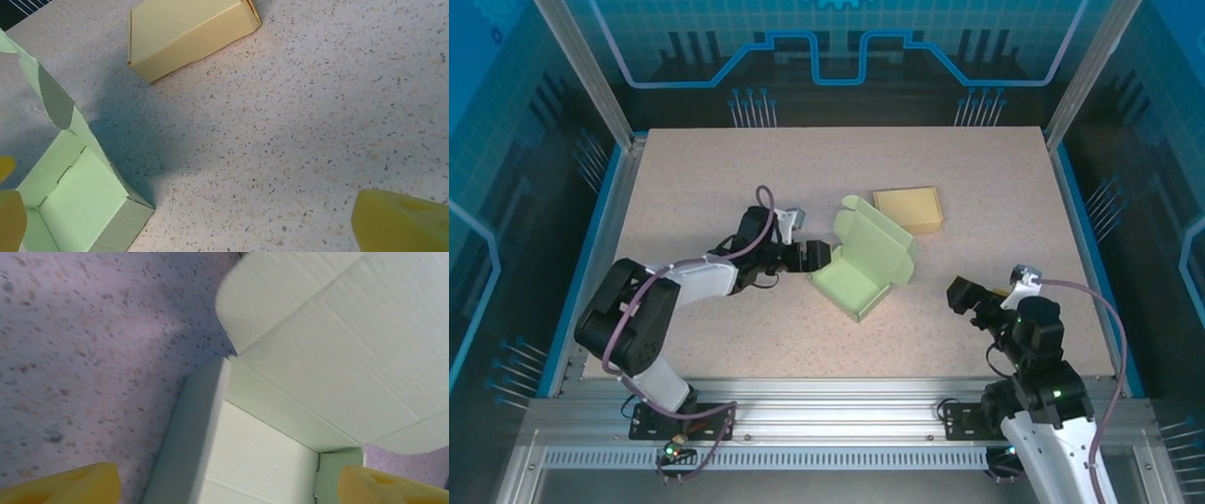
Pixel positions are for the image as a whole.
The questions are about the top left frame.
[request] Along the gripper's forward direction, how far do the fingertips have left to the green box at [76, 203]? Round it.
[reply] 0.20 meters
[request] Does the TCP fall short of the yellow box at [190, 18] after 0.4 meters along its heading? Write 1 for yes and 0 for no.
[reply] 0
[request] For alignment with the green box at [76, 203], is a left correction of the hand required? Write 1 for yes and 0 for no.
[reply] 1
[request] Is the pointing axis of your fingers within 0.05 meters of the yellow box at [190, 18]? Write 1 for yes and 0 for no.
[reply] 1
